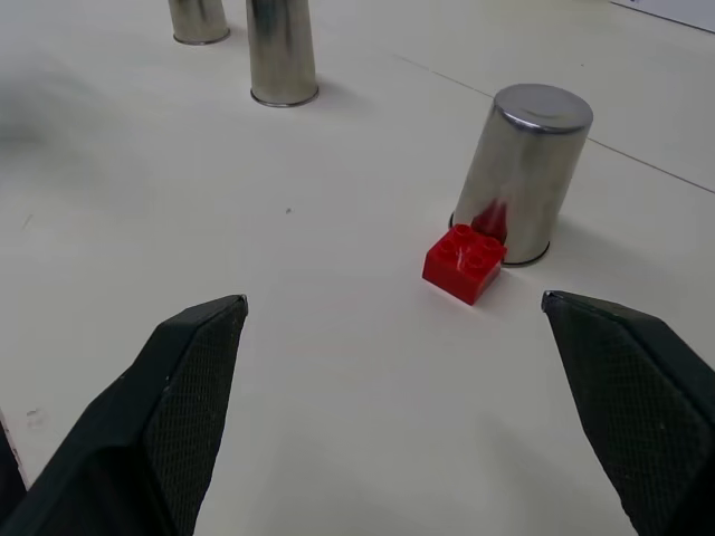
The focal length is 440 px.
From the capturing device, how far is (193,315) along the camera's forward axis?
0.275ft

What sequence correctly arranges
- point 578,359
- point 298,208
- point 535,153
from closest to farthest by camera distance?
1. point 578,359
2. point 535,153
3. point 298,208

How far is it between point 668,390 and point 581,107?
0.171 meters

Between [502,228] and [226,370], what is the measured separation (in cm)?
16.9

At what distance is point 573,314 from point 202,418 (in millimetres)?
75

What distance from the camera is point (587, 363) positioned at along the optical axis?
0.279 ft

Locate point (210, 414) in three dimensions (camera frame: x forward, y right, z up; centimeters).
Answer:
(7.8, -2.5, -2.6)

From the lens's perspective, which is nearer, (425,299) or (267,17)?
(425,299)

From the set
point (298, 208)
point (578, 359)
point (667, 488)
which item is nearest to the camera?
point (667, 488)

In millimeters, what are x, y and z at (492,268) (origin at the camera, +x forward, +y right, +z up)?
(210, 68, -1)

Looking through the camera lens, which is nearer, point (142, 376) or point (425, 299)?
point (142, 376)

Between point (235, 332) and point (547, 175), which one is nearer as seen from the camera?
point (235, 332)

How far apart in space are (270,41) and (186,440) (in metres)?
0.320

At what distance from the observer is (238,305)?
9.9cm

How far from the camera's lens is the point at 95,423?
5.8 centimetres

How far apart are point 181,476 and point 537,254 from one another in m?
0.212

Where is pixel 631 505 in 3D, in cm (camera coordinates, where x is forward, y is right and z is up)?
(7.1, 4.6, -3.9)

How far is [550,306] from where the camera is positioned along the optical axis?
102mm

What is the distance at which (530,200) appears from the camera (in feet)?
0.681

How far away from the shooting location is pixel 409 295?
0.223 metres

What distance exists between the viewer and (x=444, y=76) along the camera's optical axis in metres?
0.393

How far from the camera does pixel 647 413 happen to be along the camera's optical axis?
0.067 m

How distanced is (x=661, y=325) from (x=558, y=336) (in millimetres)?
26
